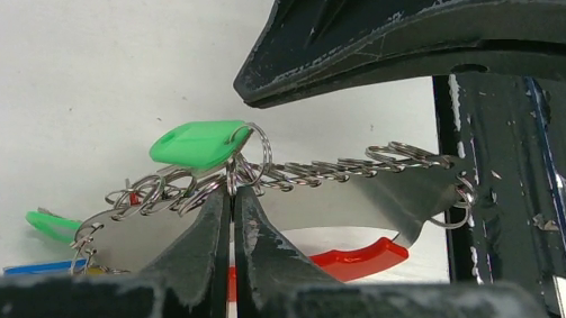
I need to center on the green-tagged key. Shift left or right?
left
Please report the distance between the lens and the green-tagged key. Roughly is fine.
roughly 15 cm
